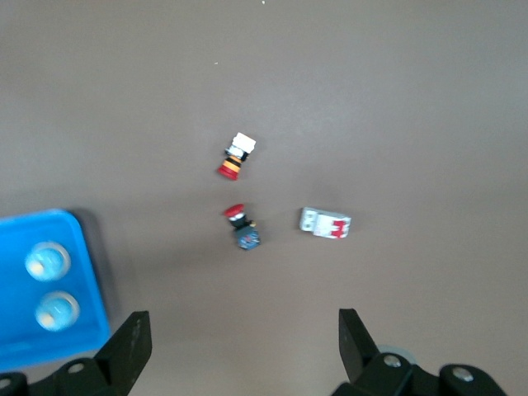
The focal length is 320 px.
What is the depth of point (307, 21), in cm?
53.9
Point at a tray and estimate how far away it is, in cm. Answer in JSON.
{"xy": [88, 280], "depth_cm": 55.0}
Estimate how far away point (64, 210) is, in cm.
56.3
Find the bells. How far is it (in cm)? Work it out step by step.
Location: (46, 261)
Edge pixels: (33, 247), (62, 276)
Apparent size = sqrt((62 - 33)^2 + (276 - 247)^2) = 41 px
Real size: about 6.7 cm
Depth = focal length * real size / apparent size = 320 * 6.7 / 41 = 52.3 cm
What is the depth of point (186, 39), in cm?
53.3
